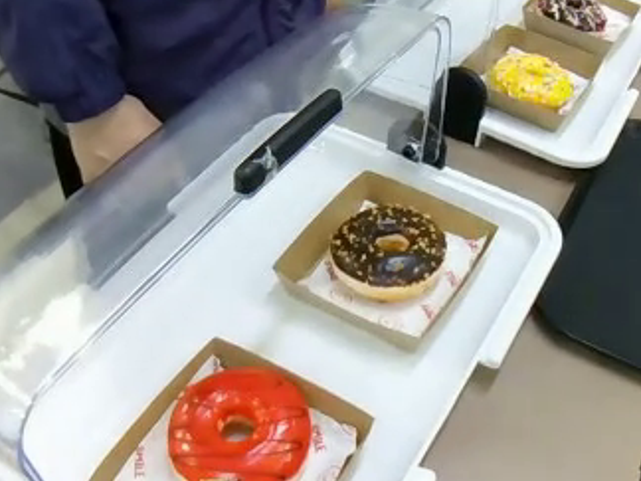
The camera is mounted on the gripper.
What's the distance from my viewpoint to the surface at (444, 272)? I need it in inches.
22.5 in
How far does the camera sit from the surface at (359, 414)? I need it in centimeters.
46.5 cm
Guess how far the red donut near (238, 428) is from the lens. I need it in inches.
18.0 in
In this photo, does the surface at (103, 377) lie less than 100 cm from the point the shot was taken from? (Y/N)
Y
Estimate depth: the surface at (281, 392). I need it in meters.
0.464 m
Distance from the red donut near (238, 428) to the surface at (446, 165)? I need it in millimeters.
354 mm
